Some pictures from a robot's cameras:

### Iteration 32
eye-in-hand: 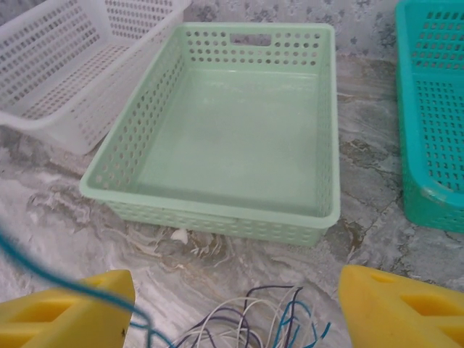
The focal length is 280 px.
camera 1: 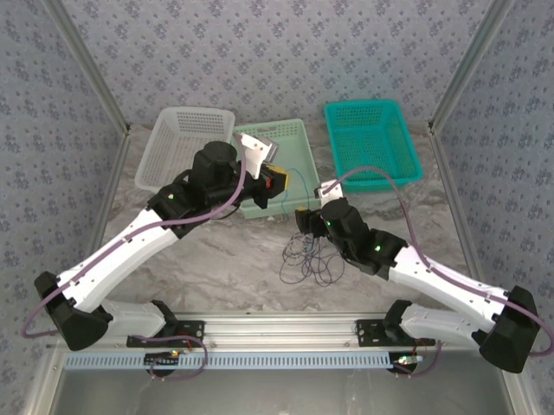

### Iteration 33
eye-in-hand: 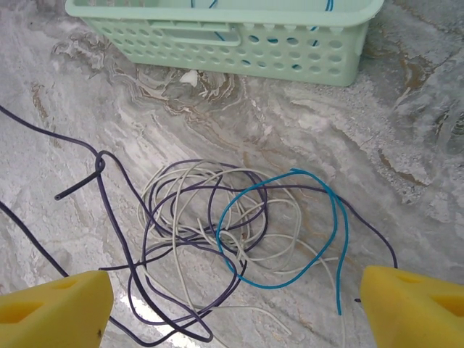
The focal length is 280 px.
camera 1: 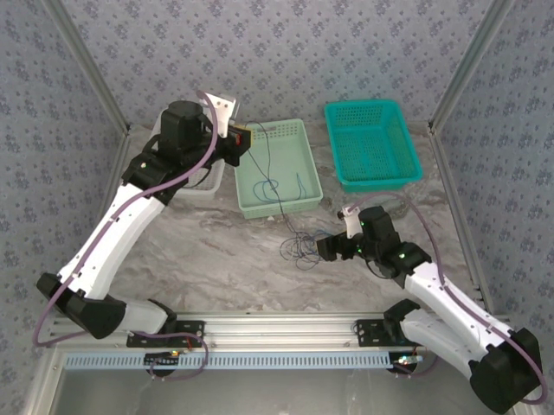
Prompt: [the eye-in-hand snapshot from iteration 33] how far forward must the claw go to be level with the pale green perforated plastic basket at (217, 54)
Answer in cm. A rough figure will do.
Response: Estimated 19 centimetres.

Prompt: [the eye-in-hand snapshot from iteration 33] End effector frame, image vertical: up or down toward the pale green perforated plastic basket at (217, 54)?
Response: Up, in its own frame.

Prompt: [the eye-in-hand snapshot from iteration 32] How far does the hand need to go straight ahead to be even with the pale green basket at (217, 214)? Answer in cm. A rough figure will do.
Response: Around 14 centimetres forward.

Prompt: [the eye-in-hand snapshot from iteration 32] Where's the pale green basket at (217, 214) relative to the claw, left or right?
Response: My answer: left.

